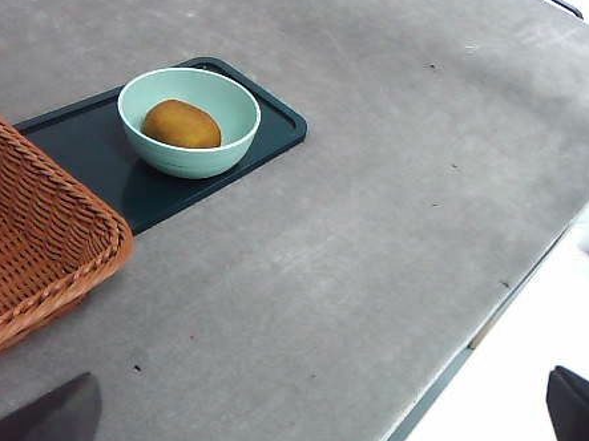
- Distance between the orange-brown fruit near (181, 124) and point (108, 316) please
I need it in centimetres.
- around 18.5 centimetres
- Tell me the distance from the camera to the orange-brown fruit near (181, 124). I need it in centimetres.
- around 53.7 centimetres
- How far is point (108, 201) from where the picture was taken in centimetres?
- around 51.6 centimetres
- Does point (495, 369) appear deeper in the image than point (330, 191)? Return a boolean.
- false
